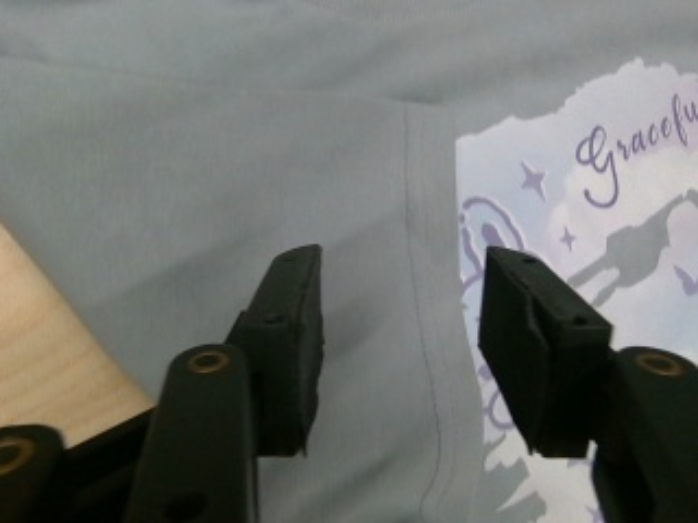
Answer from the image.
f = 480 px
<question>Estimate how far from the lens the surface at (x=73, y=179) is. Answer in a sentence.</question>
<answer>Judging by eye, the surface at (x=73, y=179) is 0.131m from the camera.</answer>
<question>Estimate how far from the lens the surface at (x=683, y=123) is. Answer in a sentence.</question>
<answer>Judging by eye, the surface at (x=683, y=123) is 0.199m from the camera.</answer>
<question>Estimate how far from the lens the surface at (x=83, y=266) is. Answer in a sentence.</question>
<answer>Judging by eye, the surface at (x=83, y=266) is 0.133m from the camera.</answer>
<question>Estimate how far from the lens the surface at (x=603, y=408) is. Answer in a sentence.</question>
<answer>Judging by eye, the surface at (x=603, y=408) is 0.071m from the camera.</answer>
<question>Estimate how far from the lens the surface at (x=358, y=164) is. Answer in a sentence.</question>
<answer>Judging by eye, the surface at (x=358, y=164) is 0.163m from the camera.</answer>
<question>Estimate how far from the lens the surface at (x=378, y=27) is. Answer in a sentence.</question>
<answer>Judging by eye, the surface at (x=378, y=27) is 0.172m from the camera.</answer>
<question>How far into the scene is the surface at (x=99, y=25), counting from the camera? Answer in a sentence.</question>
<answer>The surface at (x=99, y=25) has a depth from the camera of 0.150m.</answer>
<question>Measure the surface at (x=83, y=266) to the surface at (x=378, y=27), straight line. Answer in a sentence.</question>
<answer>The distance from the surface at (x=83, y=266) to the surface at (x=378, y=27) is 0.128m.</answer>
